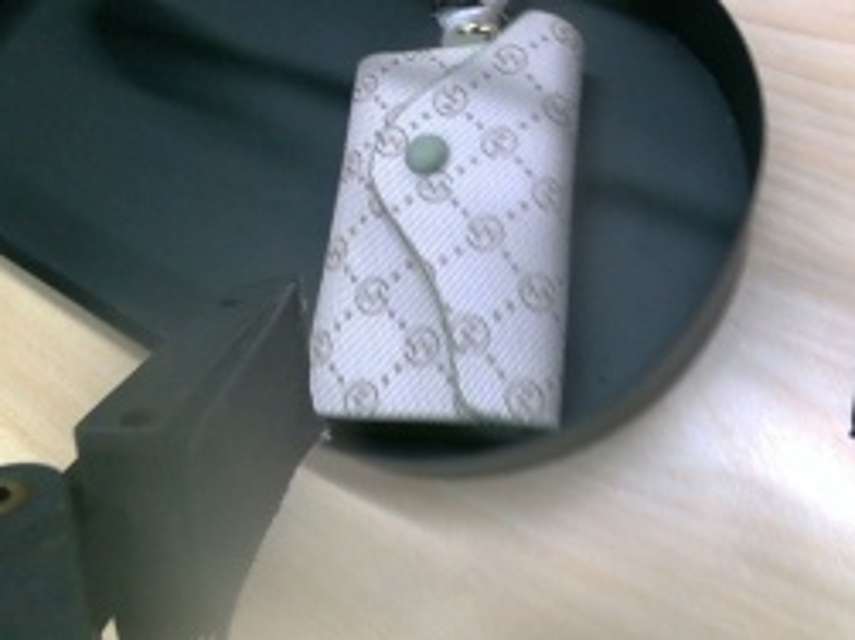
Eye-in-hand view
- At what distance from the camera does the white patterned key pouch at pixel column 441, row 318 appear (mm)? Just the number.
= 168
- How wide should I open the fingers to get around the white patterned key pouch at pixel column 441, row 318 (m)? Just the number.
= 0.058
